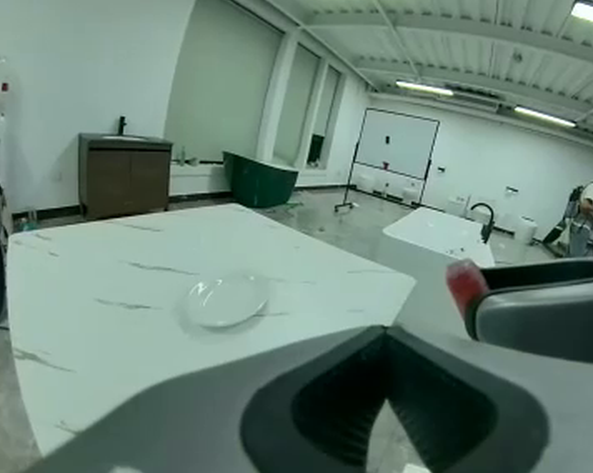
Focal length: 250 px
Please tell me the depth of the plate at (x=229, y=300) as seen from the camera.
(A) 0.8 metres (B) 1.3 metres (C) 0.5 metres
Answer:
C
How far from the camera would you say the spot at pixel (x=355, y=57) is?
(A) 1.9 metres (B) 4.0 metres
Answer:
B
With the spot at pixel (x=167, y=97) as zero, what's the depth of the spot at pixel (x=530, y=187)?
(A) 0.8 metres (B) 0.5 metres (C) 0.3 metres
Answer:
A
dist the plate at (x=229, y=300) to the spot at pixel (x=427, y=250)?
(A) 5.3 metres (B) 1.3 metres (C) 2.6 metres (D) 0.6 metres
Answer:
B
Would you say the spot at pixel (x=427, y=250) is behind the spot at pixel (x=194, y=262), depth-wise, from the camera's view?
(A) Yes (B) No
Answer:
A
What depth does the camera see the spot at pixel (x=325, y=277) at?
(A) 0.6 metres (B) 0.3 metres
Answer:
A
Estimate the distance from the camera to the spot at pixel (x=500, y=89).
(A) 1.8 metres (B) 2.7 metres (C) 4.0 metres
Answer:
B
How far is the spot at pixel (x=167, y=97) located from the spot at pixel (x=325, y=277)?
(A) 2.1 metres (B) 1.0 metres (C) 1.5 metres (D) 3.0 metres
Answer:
D
